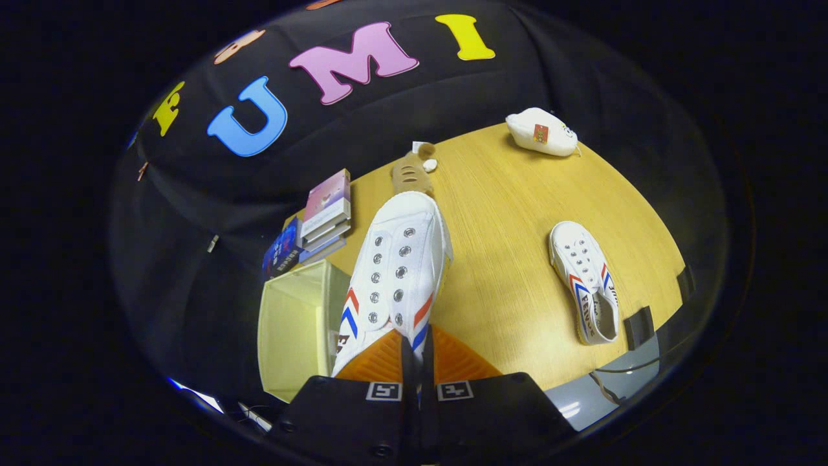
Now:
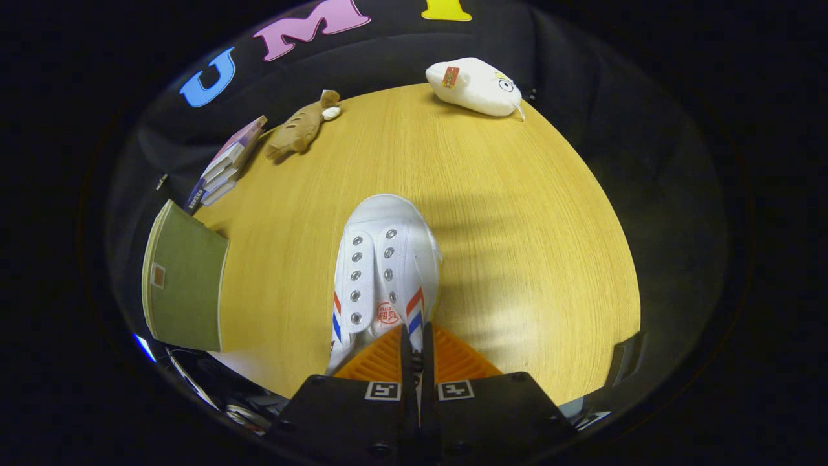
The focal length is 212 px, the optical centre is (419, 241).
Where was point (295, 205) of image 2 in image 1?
[467, 246]
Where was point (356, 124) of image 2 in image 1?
[465, 174]
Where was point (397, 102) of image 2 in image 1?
[482, 151]
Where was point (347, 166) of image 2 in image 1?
[493, 210]
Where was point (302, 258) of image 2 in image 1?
[506, 282]
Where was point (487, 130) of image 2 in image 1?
[568, 170]
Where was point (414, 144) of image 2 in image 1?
[533, 188]
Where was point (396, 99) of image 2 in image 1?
[478, 148]
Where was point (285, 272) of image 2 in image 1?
[494, 296]
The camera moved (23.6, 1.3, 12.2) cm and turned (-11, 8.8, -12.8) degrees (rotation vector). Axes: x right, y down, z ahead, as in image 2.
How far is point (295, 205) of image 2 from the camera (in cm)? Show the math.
Match in image 1: (467, 246)
Lens distortion: too large to triangulate
Depth by eye ≈ 30.1 cm
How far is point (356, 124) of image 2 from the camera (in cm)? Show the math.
Match in image 1: (465, 174)
Lens distortion: too large to triangulate
Depth by eye ≈ 39.0 cm
